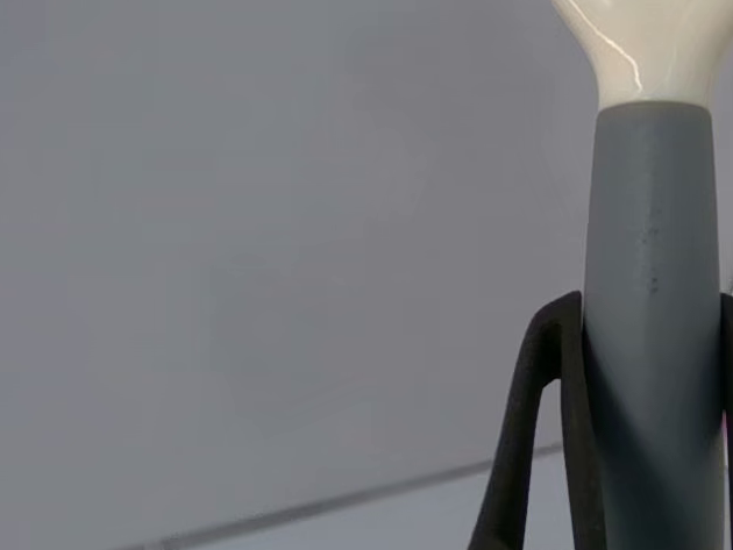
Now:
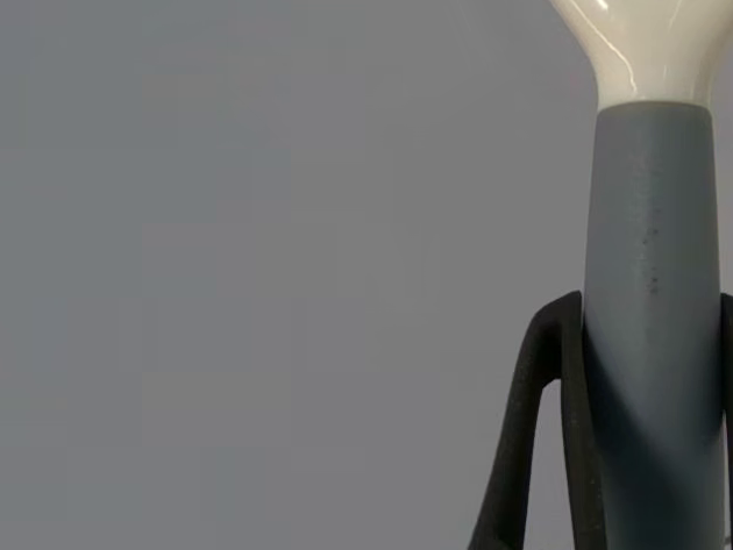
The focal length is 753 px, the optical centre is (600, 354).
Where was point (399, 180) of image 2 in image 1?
[485, 109]
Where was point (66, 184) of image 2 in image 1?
[269, 78]
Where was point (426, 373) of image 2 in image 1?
[472, 252]
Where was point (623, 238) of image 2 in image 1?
moved
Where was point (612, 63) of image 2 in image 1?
moved
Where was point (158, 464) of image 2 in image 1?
[279, 287]
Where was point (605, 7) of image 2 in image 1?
moved
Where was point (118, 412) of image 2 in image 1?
[261, 244]
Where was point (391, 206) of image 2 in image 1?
[475, 127]
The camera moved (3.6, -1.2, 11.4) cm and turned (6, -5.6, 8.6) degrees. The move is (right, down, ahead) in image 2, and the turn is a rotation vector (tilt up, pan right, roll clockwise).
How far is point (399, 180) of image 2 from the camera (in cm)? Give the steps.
Same point in image 1: (485, 109)
Lens distortion: small
With the camera's turn undone = (485, 109) rotated by (-6, 5.6, -8.6) degrees = (533, 209)
Shift in x = 533 - 399 = 134 px
Pixels from centre = 533 - 600 = -67 px
Depth = (focal length * move right - pixels from centre * move ahead) / shift = (753 * 3.6 - (-67) * 11.4) / 134 = (2710.8 - (-763.8)) / 134 = 3474.6 / 134 = 25.9 cm
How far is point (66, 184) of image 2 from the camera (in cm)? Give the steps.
Same point in image 1: (269, 78)
Lens distortion: small
With the camera's turn undone = (269, 78) rotated by (-6, 5.6, -8.6) degrees = (332, 216)
Shift in x = 332 - 66 = 266 px
Pixels from centre = 332 - 600 = -268 px
Depth = (focal length * move right - pixels from centre * move ahead) / shift = (753 * 3.6 - (-268) * 11.4) / 266 = (2710.8 - (-3055.2)) / 266 = 5766 / 266 = 21.7 cm
